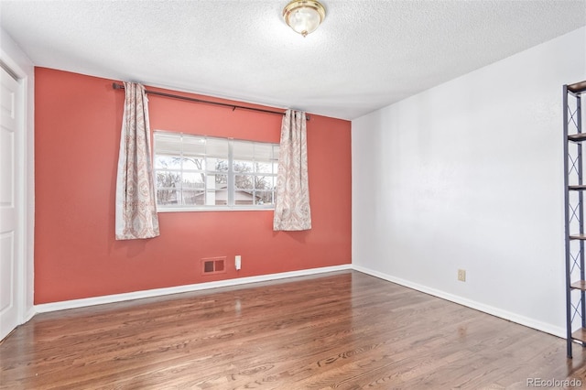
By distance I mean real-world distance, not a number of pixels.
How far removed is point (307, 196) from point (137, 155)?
219cm

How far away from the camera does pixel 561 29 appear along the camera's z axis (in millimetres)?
2191

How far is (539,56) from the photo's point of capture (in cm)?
239

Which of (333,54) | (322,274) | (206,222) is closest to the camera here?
(333,54)

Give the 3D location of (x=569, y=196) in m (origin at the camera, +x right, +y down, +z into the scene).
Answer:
(2.17, 0.01, 2.21)

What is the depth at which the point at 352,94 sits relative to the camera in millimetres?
3529

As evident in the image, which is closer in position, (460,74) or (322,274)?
(460,74)

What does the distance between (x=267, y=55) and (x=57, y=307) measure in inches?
126

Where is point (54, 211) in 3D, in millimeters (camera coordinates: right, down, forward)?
(-2376, 160, 2803)

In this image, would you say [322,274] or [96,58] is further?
[322,274]

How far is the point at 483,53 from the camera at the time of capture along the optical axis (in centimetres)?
254

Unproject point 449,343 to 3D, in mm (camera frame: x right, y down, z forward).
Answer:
(1180, 1125, 2127)

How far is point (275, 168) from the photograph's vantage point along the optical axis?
13.3 ft

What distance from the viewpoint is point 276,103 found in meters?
3.89

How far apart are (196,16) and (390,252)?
11.3 feet

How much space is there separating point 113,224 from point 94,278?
58cm

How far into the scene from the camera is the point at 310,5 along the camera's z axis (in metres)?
1.85

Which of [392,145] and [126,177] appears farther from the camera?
[392,145]

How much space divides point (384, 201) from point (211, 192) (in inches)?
93.8

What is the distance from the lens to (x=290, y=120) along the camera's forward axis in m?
3.97

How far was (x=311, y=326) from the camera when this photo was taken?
2.42 m

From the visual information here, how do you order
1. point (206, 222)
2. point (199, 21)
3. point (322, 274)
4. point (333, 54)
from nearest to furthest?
point (199, 21) < point (333, 54) < point (206, 222) < point (322, 274)

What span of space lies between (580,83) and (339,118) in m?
2.91
